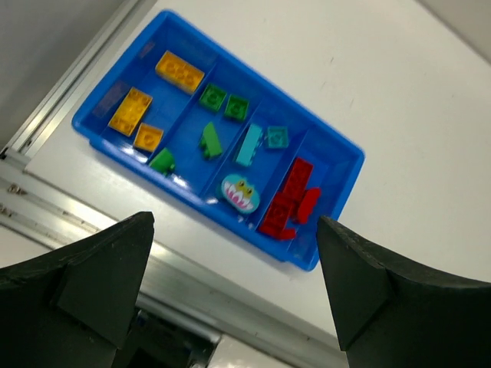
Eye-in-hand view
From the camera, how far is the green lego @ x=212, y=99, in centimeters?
45.4 cm

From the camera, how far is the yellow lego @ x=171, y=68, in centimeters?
44.1 cm

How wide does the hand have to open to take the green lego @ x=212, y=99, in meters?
0.031 m

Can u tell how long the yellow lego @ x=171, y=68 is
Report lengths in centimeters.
6.4 cm

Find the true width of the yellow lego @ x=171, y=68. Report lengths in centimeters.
3.8 cm

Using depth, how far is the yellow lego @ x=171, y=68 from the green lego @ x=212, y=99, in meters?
0.073 m

